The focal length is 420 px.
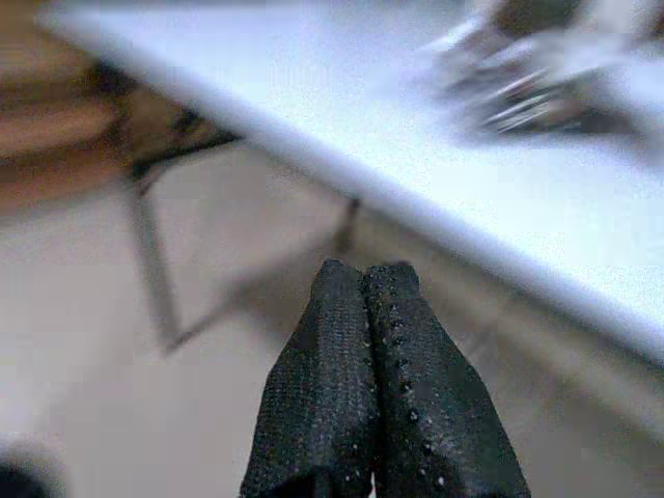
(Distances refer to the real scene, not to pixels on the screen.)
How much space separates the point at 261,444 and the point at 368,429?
0.59 inches

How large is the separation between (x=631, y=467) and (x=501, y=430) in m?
1.015

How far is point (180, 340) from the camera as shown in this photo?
0.940 metres

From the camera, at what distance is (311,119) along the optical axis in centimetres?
28.7

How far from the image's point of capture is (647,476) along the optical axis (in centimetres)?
80.0

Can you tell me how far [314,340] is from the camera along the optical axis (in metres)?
0.067

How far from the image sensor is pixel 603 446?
32.42 inches

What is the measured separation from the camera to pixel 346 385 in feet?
0.197

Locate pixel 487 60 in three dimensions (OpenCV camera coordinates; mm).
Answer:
(122, -145, 327)

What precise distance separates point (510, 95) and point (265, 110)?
0.577 feet

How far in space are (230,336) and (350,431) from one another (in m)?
0.949

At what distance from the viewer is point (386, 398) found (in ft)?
0.206

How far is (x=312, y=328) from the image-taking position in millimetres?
70

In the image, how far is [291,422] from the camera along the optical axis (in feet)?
0.186

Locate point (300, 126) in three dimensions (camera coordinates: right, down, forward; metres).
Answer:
(-0.022, -0.080, 0.281)

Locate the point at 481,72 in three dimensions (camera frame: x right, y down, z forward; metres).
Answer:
(0.118, -0.136, 0.328)
